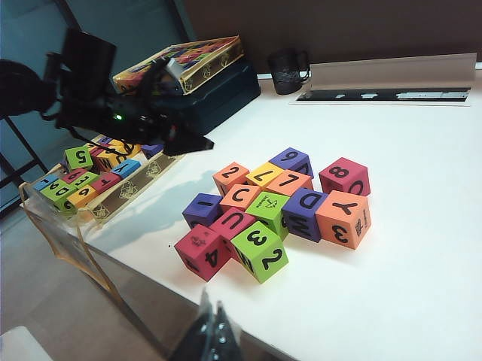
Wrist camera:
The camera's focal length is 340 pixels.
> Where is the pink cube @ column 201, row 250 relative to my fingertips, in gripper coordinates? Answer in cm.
The TCP reaches the pink cube @ column 201, row 250 after a tool-frame translation of 5.7 cm to the left, 24.4 cm down and 28.4 cm forward.
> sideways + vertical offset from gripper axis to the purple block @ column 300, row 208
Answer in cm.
The gripper should go 7.8 cm to the right and 20.0 cm down.
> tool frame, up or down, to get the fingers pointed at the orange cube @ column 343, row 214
To aim directly at the orange cube @ column 343, row 214, the end effector must shift, in its own frame, down.
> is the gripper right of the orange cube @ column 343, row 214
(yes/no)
no
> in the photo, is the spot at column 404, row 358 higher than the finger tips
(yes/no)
No.
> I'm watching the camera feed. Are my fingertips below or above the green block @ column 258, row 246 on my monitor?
The fingertips appear below the green block @ column 258, row 246 in the camera image.
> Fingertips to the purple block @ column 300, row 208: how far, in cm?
It's 38.7 cm.
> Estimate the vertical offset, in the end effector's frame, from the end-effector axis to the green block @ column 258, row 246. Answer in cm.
In the tool frame, the vertical correction needed to align with the green block @ column 258, row 246 is 22.2 cm down.
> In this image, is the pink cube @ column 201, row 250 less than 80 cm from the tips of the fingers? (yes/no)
yes
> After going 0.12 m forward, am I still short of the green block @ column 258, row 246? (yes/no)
yes
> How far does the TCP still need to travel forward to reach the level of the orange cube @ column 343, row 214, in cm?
About 29.0 cm, forward only.
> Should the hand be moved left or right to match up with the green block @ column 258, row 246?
Right, I think.
